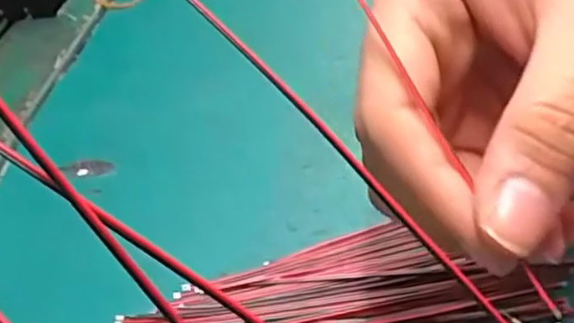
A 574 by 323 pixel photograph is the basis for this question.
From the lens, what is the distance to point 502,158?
0.436 feet

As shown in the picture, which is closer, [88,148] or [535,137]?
[535,137]

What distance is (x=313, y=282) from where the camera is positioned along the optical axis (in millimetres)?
220

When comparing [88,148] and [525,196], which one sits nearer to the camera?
[525,196]

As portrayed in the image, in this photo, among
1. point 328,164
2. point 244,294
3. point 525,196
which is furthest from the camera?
point 328,164

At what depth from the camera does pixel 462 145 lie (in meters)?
0.18

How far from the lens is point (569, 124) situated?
131 millimetres

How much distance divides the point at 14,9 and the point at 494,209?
0.33 metres

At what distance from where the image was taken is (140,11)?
0.38m

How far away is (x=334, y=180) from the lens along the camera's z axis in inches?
10.24

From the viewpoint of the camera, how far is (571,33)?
0.14 metres

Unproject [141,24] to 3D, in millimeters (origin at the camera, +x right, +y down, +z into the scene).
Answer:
(-82, -77, 372)

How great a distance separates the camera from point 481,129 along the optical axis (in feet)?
0.58

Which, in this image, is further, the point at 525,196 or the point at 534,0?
the point at 534,0

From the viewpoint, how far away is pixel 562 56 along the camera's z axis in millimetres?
138

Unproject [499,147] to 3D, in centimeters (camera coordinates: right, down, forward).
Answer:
(4.3, -0.3, 13.5)

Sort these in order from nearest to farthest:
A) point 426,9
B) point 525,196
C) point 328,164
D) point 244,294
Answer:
point 525,196, point 426,9, point 244,294, point 328,164

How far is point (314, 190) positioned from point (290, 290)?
5.3cm

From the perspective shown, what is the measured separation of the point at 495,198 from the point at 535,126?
16 mm

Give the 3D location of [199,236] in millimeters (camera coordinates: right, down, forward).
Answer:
(-33, 29, 254)

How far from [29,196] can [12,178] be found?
0.044ft

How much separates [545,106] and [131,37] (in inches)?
10.80
